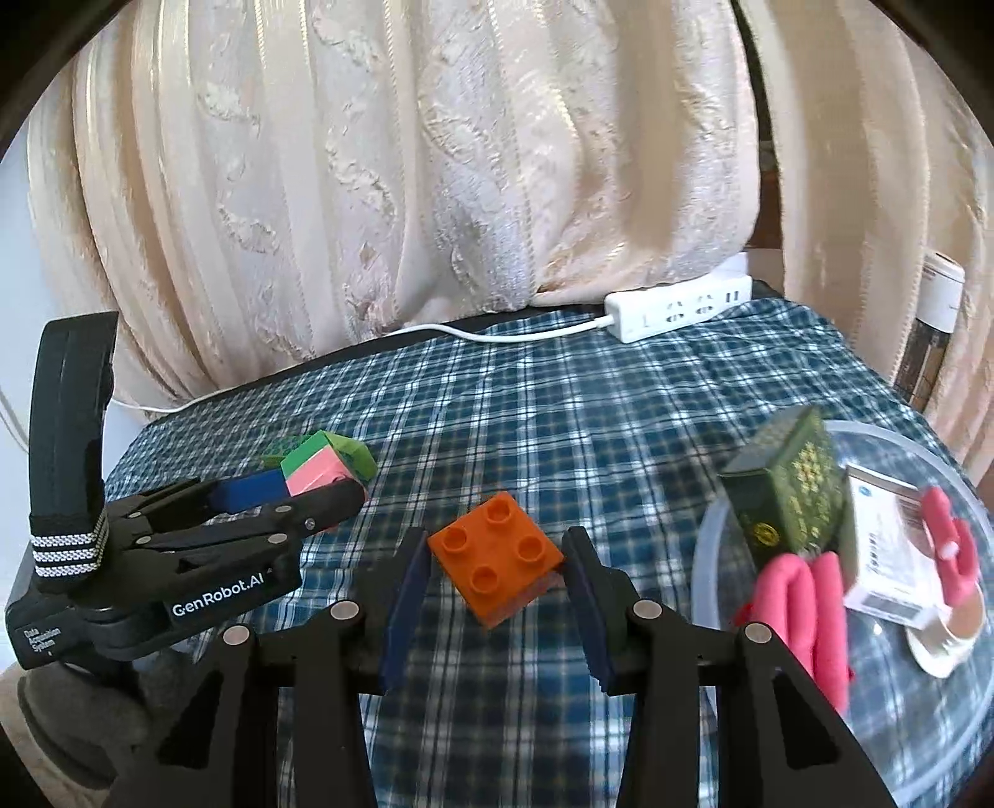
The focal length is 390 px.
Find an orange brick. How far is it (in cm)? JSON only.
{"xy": [495, 554], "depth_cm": 10.8}
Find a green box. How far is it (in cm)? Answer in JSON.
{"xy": [781, 483], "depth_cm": 12.7}
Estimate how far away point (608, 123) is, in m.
0.296
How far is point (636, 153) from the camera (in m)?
0.303
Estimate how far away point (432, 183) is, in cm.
29.3
